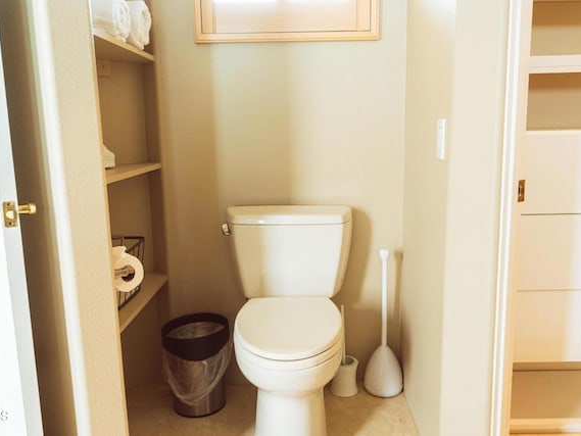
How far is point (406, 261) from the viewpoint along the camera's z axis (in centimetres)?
200

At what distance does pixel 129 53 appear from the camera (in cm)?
177

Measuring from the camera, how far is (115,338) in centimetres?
131

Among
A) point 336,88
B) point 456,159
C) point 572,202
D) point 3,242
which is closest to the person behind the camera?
point 3,242

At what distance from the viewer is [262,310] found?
70.0 inches

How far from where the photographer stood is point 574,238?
1.70m

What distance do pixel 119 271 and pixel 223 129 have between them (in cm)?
77

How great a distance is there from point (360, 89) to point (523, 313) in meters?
1.06

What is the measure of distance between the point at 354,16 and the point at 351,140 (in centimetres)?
48

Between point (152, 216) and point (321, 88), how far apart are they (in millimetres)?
892

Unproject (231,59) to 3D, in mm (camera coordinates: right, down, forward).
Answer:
(-239, -638, 1982)

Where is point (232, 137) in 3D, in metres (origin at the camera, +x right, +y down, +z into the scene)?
(-0.24, -0.33, 2.04)

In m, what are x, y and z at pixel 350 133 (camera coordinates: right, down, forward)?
(0.25, -0.35, 2.03)

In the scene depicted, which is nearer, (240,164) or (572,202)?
(572,202)

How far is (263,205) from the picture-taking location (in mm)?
2055

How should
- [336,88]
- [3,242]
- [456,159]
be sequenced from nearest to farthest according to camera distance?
[3,242] < [456,159] < [336,88]

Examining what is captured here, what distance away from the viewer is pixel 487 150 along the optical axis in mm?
1341

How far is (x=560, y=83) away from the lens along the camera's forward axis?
2012 mm

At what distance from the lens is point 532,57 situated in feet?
5.41

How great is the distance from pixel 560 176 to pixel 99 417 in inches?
63.2

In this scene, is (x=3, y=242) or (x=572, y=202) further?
(x=572, y=202)

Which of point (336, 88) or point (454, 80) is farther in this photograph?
point (336, 88)

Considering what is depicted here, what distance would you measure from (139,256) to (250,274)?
0.47 m
